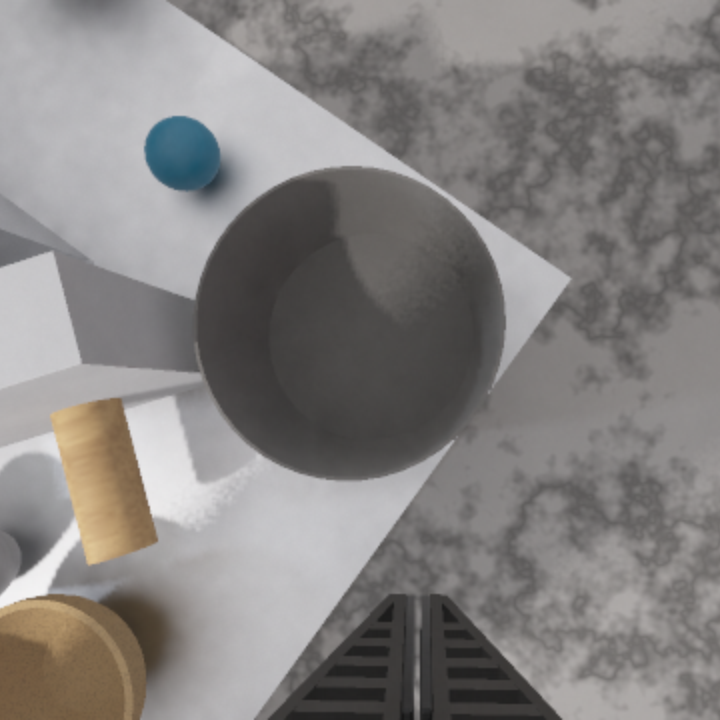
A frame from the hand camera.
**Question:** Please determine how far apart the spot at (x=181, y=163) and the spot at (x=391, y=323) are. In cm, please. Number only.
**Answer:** 13.0

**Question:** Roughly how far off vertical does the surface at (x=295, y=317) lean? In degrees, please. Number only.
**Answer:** 90

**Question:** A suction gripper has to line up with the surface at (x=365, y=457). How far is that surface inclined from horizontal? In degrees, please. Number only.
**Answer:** 79

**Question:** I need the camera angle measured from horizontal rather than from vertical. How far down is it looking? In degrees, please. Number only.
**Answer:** 80

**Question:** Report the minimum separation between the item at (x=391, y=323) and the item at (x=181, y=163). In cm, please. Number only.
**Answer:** 5.5

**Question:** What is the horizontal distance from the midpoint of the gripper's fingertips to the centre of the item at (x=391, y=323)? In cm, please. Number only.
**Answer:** 8.1

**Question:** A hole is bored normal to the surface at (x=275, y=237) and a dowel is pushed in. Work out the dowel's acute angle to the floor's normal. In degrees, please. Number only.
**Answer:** 81

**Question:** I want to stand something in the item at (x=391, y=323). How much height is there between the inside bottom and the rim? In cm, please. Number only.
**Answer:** 6.9

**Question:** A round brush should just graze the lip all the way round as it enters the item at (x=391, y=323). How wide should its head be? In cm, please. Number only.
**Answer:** 12.8

